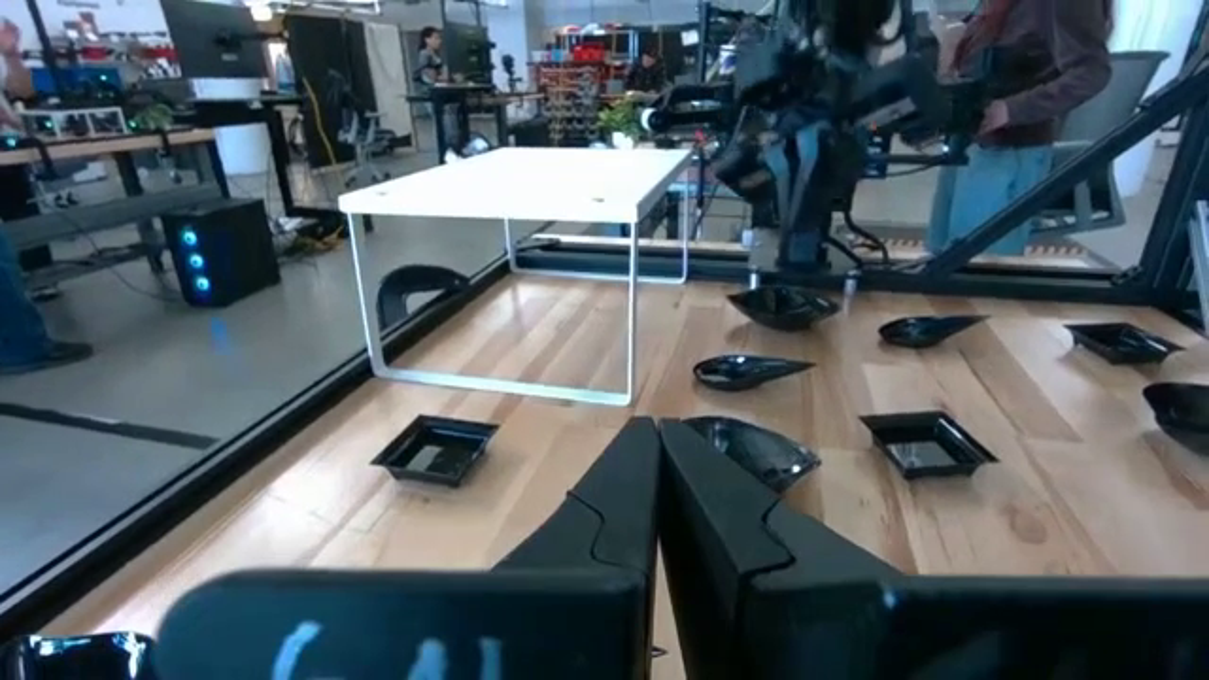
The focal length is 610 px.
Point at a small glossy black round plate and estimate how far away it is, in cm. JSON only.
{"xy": [732, 371], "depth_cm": 50.9}
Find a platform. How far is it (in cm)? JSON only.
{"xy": [1089, 503], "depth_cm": 35.8}
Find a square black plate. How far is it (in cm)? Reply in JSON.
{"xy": [435, 452], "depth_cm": 41.5}
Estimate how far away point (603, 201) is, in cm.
43.0
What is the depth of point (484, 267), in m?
0.76
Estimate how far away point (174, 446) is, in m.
2.01
